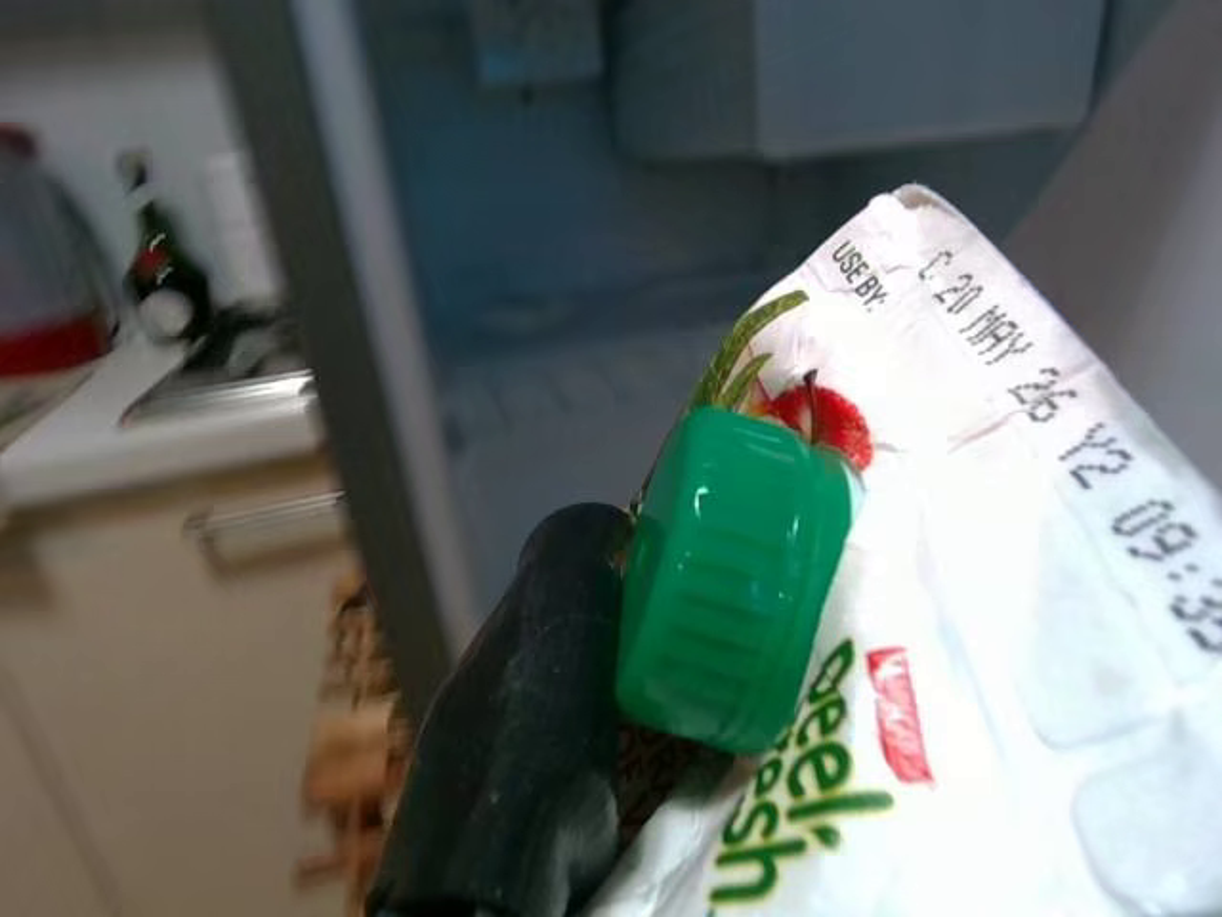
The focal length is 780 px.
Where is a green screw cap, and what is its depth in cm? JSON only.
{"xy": [749, 505], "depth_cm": 6.1}
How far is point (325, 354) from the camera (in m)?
0.229
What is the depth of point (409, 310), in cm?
24.0
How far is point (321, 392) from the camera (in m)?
0.233
